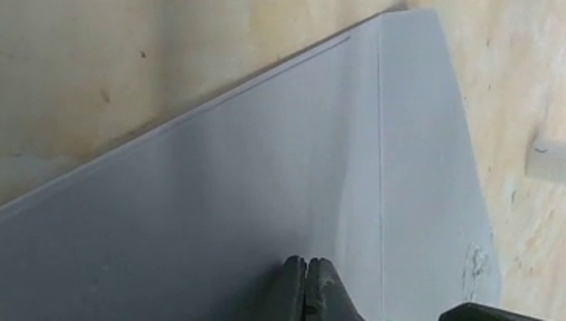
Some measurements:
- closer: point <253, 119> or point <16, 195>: point <16, 195>
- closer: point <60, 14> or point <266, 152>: point <60, 14>
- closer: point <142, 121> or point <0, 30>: point <0, 30>
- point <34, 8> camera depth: 9 centimetres
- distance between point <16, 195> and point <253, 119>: 5 centimetres
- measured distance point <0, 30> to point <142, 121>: 3 centimetres
